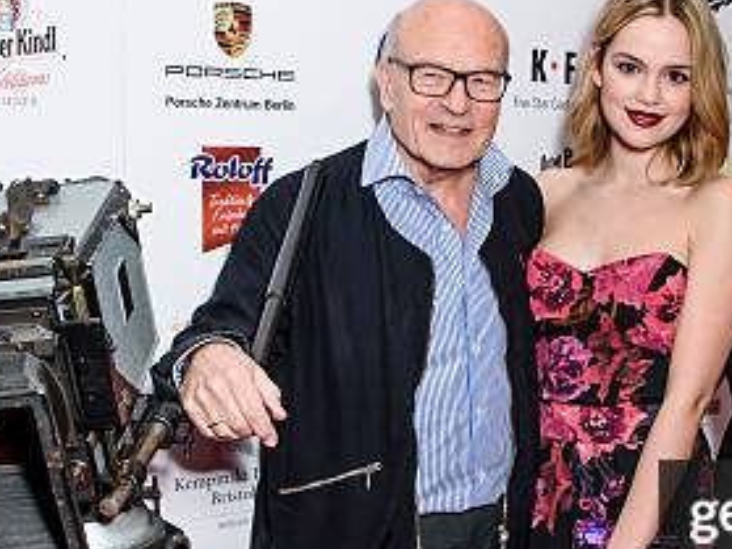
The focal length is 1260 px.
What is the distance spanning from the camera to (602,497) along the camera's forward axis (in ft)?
6.84

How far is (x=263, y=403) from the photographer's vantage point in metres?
1.53

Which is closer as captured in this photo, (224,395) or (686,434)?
(224,395)

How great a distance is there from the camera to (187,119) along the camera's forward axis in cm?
247

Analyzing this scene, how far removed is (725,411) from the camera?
3239mm

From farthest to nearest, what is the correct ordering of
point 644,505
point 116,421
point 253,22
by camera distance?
point 253,22
point 644,505
point 116,421

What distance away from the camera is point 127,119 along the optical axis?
241cm

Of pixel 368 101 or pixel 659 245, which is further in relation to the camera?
pixel 368 101

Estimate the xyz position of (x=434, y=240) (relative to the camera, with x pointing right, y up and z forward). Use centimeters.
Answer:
(11, 6, 205)

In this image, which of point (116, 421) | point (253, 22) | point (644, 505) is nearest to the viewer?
point (116, 421)

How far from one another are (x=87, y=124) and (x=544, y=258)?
0.87 m

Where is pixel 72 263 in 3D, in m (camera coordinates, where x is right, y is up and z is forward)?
(-0.33, 0.01, 1.49)

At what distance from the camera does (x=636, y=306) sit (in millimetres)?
2053

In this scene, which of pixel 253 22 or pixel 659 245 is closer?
pixel 659 245

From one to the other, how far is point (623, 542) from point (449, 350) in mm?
430

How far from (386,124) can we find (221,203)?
544mm

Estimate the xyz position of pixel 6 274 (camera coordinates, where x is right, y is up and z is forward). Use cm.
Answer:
(-40, 0, 147)

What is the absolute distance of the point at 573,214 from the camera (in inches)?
87.5

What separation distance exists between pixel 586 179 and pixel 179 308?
0.82m

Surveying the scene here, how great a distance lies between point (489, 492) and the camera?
2084mm

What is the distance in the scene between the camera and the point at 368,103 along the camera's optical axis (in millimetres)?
2650

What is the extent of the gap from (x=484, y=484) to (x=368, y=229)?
46 centimetres

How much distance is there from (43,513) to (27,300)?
0.23m
